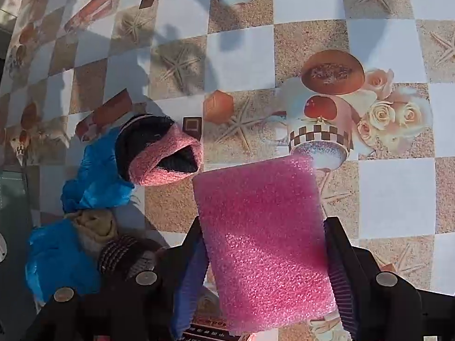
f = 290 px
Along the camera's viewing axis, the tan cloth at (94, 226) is 25 centimeters out.
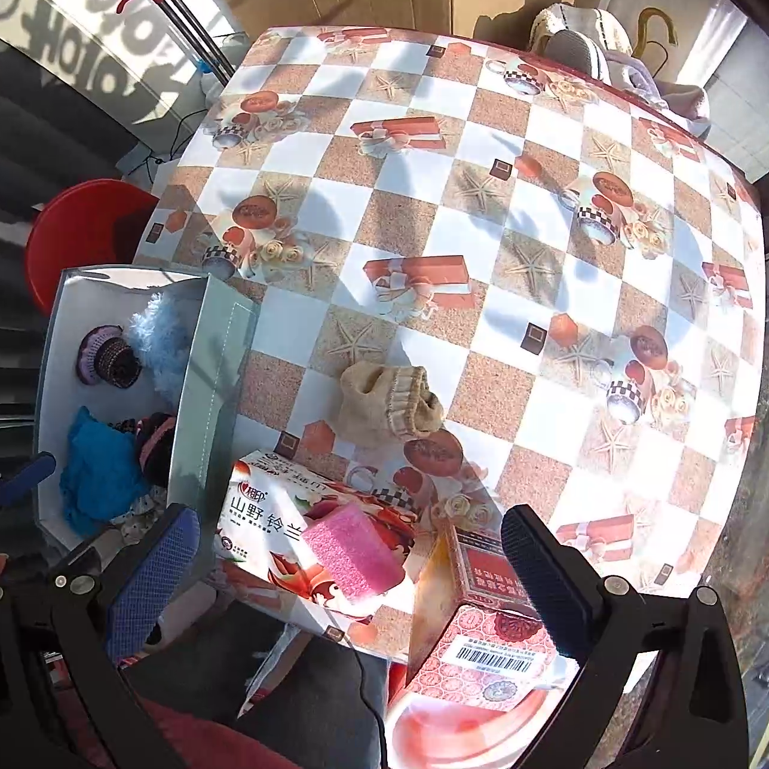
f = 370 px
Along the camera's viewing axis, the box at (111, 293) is 35 centimeters out.
